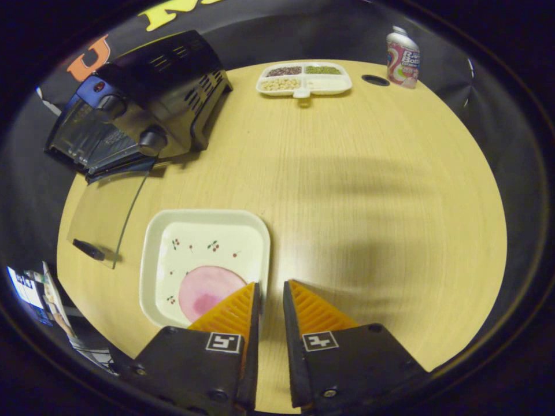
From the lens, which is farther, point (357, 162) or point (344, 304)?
point (357, 162)

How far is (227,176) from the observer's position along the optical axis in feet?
0.649

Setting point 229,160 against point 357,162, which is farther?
point 229,160

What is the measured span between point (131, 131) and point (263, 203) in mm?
179

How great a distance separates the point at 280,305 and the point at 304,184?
0.413 ft

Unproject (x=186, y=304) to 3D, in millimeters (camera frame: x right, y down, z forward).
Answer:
(-87, 107, 141)

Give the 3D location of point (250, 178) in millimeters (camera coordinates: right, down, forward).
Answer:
(-28, -34, 190)

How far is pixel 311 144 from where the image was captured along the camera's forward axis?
0.192 m

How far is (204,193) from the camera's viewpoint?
0.196m

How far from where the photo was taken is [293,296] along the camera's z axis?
0.369ft

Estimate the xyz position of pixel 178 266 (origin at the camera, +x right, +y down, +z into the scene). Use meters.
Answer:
(-0.104, 0.070, 0.167)

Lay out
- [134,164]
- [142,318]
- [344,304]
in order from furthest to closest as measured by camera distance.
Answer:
[134,164] > [142,318] > [344,304]

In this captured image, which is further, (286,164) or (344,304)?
(286,164)

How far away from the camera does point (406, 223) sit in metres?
0.139

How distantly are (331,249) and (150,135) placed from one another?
0.222 metres

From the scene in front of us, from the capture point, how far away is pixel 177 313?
0.474 ft

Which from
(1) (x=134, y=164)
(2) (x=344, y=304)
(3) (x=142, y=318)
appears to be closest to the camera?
(2) (x=344, y=304)

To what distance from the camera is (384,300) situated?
0.118 m

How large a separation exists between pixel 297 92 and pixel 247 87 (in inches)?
5.22

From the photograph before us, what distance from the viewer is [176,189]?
0.690ft

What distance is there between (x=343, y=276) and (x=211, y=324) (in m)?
0.107

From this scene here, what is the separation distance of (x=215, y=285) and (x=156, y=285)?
87 mm

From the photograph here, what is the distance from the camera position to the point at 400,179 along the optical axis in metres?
0.156
